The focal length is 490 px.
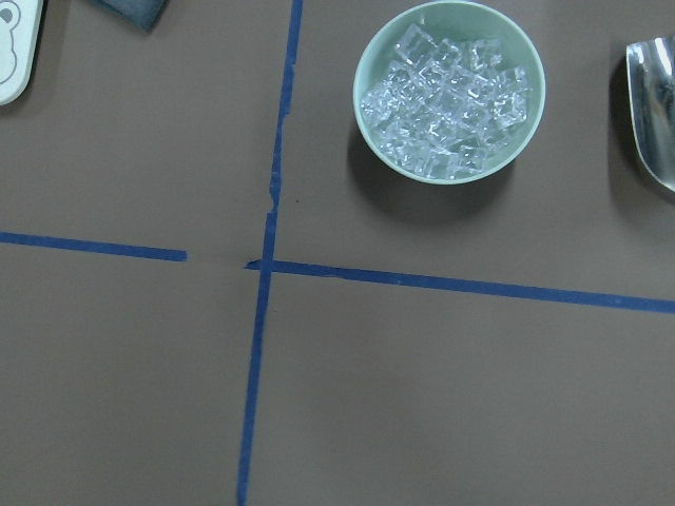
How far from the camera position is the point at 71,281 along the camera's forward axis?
0.436m

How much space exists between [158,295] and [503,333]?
0.293 m

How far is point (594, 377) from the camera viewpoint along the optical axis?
38.1cm

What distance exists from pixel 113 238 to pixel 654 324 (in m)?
0.454

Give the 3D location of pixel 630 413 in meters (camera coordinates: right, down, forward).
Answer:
(0.226, 0.126, 0.377)

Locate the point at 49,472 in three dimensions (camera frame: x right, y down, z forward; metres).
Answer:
(-0.256, 0.196, 0.429)

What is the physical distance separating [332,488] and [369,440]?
0.165 feet

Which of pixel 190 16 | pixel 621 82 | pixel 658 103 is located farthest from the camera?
pixel 190 16

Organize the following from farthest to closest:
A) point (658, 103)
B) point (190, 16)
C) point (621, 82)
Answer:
point (190, 16) → point (621, 82) → point (658, 103)

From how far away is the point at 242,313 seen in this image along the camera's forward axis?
416 millimetres

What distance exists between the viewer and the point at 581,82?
394mm

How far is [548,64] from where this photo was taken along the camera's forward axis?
0.398m

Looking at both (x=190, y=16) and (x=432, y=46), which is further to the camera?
(x=190, y=16)

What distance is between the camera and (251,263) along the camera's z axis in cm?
41.8

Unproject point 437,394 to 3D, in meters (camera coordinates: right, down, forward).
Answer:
(0.079, 0.116, 0.394)

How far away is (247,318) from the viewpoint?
41.6 centimetres

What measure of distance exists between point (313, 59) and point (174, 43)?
12.8cm

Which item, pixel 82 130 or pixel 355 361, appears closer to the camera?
pixel 355 361

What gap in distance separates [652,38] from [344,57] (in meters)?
0.249

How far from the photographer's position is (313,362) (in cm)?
40.7

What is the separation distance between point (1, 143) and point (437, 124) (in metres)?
0.397

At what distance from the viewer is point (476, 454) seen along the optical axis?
0.388 m
